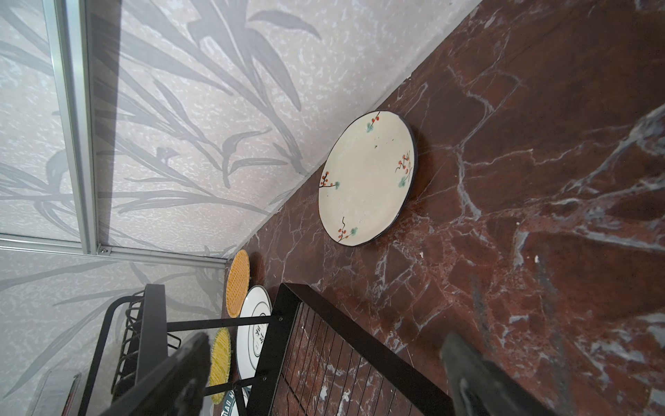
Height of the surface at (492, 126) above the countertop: 0 millimetres
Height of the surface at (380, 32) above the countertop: 55 millimetres
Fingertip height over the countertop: 196 millimetres
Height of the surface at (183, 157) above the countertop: 234 millimetres
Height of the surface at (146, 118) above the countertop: 302 millimetres
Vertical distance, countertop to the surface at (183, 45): 275 millimetres
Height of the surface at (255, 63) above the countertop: 184 millimetres
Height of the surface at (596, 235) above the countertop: 0 millimetres
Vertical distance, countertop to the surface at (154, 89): 298 millimetres
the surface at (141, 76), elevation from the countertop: 316 millimetres
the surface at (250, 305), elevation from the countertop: 16 millimetres
